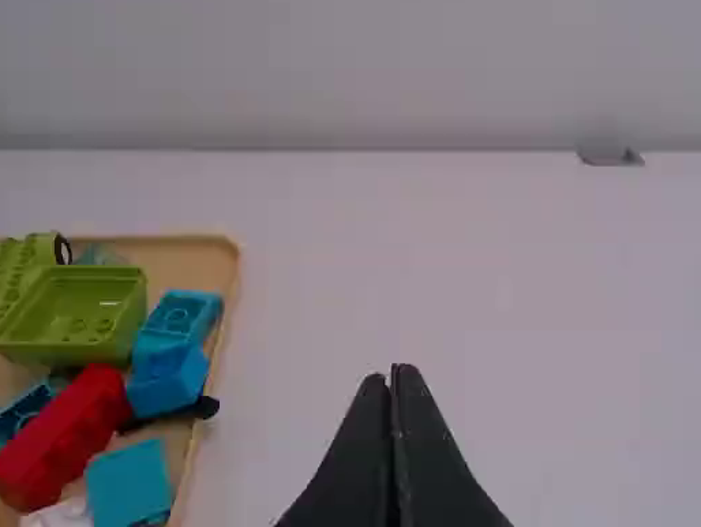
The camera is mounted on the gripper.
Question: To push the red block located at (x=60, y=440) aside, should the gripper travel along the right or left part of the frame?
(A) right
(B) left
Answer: (B) left

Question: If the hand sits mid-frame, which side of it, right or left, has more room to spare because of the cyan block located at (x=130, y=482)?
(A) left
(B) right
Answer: (B) right

